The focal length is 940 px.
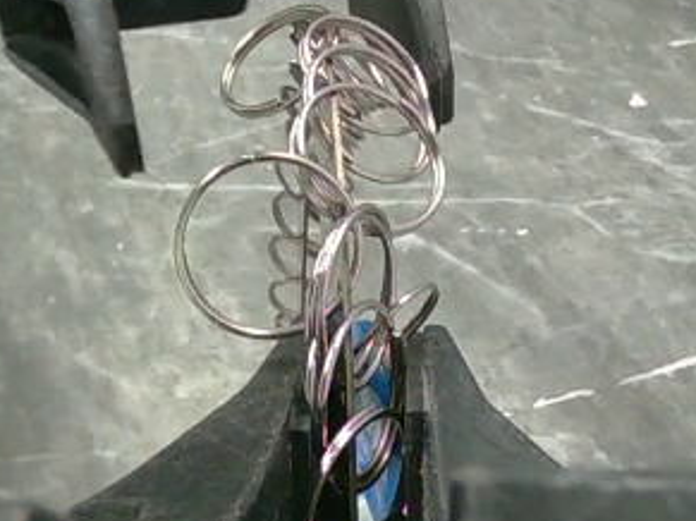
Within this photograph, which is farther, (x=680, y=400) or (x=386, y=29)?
(x=680, y=400)

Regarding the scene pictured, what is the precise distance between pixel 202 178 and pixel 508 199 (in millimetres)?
170

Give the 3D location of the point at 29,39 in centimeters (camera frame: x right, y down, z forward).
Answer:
(-6.4, -4.5, 19.4)

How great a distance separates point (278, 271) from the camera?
18.78 inches

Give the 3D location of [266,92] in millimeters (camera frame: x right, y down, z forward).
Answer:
(-49, -103, 573)

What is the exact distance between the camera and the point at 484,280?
1.571 ft

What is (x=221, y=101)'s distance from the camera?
1.859ft

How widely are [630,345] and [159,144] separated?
0.283 metres

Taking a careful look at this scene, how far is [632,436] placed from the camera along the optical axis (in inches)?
16.59

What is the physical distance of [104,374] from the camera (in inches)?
17.63

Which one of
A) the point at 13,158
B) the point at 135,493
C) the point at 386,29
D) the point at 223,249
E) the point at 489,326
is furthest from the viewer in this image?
the point at 13,158

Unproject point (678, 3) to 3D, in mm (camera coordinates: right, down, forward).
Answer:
(229, -178, 630)

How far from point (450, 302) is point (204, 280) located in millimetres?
124

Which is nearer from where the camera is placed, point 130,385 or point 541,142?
point 130,385

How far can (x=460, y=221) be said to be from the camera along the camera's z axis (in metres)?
0.505

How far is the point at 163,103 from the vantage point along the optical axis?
1.856 ft

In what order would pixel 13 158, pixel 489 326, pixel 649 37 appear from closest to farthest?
1. pixel 489 326
2. pixel 13 158
3. pixel 649 37

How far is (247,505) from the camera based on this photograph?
0.243ft

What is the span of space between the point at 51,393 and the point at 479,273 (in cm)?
21.3

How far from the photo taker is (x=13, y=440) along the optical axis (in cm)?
42.7

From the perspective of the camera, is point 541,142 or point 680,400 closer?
point 680,400

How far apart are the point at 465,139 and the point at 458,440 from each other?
465 millimetres

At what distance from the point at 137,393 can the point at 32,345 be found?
6.0 centimetres
